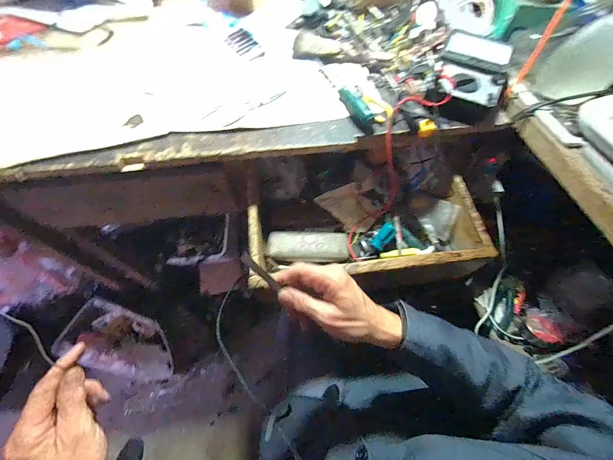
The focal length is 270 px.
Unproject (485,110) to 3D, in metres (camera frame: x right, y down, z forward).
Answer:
(0.302, -0.200, 0.461)

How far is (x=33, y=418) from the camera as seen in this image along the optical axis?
9.85 inches

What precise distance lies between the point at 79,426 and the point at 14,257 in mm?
1023

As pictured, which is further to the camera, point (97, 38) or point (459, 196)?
point (97, 38)

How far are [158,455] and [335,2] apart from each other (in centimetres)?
132.8

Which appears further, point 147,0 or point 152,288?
point 152,288

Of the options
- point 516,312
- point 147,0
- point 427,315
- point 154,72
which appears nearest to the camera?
point 427,315

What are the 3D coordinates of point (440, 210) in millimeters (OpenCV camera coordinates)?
(261, -38, 531)

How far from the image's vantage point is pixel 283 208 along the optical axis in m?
0.542

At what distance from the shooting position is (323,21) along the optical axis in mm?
595

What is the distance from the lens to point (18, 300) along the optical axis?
0.910 meters

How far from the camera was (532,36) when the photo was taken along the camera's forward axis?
46.4 cm

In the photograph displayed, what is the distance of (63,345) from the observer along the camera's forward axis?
0.862 metres

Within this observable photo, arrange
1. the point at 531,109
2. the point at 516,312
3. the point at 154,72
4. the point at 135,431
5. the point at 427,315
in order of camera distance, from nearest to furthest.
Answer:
the point at 427,315 < the point at 531,109 < the point at 154,72 < the point at 516,312 < the point at 135,431

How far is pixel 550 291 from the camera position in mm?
581

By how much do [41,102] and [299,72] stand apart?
45.3 centimetres

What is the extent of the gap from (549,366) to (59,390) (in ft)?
2.717

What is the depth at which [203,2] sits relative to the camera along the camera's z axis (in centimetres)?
60.9

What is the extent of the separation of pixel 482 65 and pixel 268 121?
1.204ft

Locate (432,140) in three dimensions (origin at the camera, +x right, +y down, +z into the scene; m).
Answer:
(0.244, -0.173, 0.530)

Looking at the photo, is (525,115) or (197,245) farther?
(197,245)

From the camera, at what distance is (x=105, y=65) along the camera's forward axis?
1.700ft

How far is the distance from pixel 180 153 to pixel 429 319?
0.428 metres
